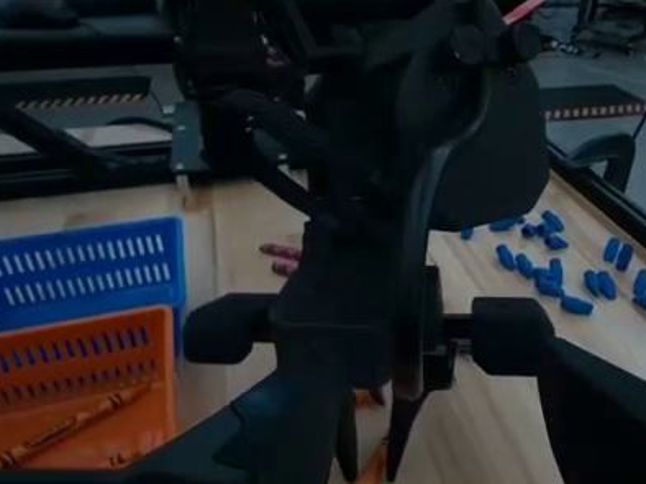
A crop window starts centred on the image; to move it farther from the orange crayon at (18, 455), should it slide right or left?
right
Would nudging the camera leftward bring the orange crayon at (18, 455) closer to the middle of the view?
yes
